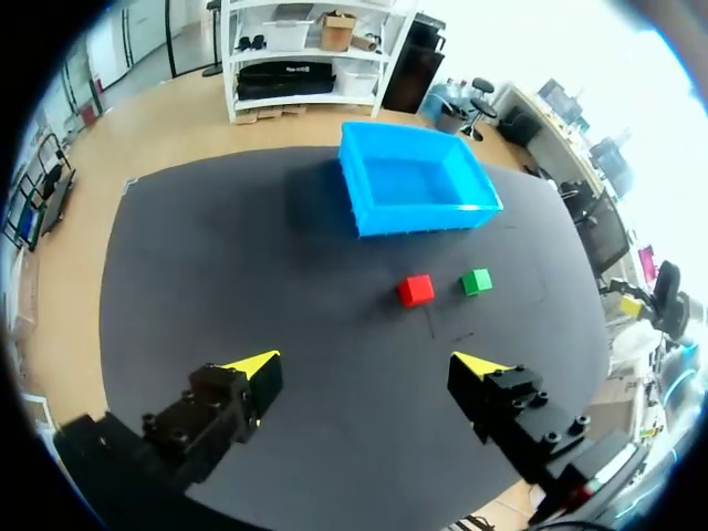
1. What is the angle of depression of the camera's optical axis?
65 degrees
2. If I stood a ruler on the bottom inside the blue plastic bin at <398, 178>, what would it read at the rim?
6.8 cm
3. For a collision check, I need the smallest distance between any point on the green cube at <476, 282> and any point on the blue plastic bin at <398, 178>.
7.0 cm
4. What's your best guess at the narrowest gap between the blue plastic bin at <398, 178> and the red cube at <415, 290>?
6.4 cm
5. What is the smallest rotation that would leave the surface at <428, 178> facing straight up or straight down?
2 degrees
